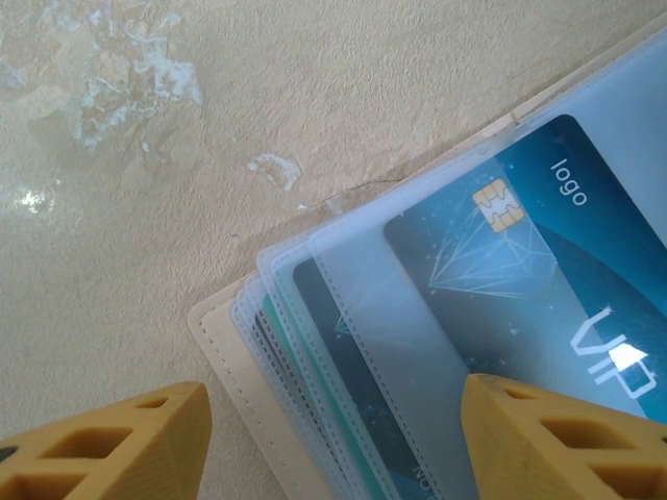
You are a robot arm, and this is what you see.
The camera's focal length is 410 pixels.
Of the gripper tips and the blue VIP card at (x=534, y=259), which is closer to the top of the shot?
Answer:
The blue VIP card at (x=534, y=259) is nearer the top of the shot than the gripper tips.
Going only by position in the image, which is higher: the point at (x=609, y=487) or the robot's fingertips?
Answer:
The robot's fingertips are higher in the image.
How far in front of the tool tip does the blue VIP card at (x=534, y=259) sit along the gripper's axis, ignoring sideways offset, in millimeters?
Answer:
The blue VIP card at (x=534, y=259): 14 mm.
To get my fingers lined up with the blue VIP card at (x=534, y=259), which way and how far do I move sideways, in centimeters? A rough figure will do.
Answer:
Something like 5 cm to the right.
